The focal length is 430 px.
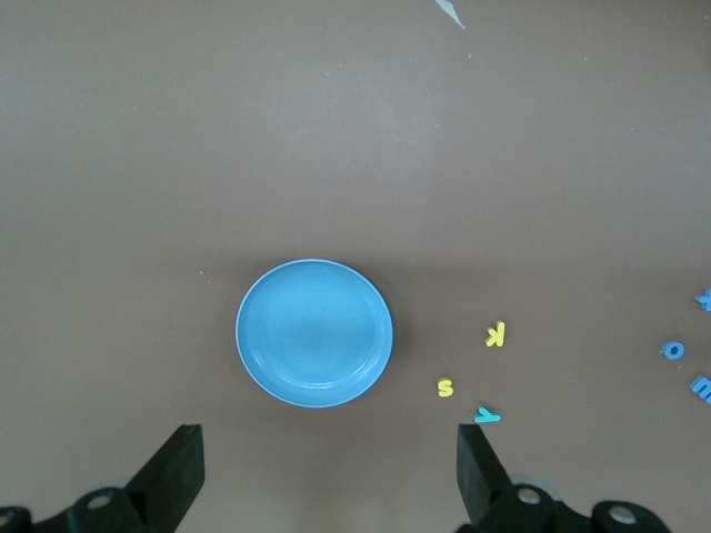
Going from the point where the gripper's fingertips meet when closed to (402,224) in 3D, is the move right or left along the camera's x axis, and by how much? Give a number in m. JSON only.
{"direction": "right", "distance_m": 0.065}

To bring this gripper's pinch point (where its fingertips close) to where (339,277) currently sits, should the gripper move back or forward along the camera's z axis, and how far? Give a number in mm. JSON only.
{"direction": "forward", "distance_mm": 378}

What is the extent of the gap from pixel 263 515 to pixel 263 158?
1.670 ft

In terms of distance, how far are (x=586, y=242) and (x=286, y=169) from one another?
1.267 ft

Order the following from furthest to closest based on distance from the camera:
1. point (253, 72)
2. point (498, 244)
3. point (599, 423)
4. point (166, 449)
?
point (599, 423), point (498, 244), point (253, 72), point (166, 449)

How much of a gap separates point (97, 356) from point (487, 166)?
0.567 m

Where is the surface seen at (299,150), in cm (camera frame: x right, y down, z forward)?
(-7.2, -14.6, 52.0)

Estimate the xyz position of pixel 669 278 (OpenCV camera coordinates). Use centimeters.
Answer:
(40.0, 0.9, 55.0)

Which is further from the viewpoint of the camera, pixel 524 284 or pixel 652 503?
pixel 652 503

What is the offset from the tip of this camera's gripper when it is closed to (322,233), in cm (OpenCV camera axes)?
(-3.5, -10.9, 37.6)

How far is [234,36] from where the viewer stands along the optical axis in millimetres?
493

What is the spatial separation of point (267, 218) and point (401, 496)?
439mm

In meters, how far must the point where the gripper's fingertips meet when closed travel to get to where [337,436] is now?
0.468

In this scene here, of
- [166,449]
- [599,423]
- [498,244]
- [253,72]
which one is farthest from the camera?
[599,423]

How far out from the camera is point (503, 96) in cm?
50.5

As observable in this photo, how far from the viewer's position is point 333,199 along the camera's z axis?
1.744ft

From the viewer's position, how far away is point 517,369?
1.894ft

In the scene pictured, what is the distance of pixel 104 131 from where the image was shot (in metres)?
0.515

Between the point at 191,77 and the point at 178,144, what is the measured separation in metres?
0.080

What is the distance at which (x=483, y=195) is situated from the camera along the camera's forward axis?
1.738ft

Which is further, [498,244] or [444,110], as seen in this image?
[498,244]

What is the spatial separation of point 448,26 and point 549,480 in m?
0.619

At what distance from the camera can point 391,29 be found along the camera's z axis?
0.491 meters

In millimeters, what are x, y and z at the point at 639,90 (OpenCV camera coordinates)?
(331, -213, 503)

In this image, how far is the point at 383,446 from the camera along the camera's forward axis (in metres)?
0.603

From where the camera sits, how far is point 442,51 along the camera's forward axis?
1.626 feet

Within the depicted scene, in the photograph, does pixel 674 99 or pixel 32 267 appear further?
pixel 32 267
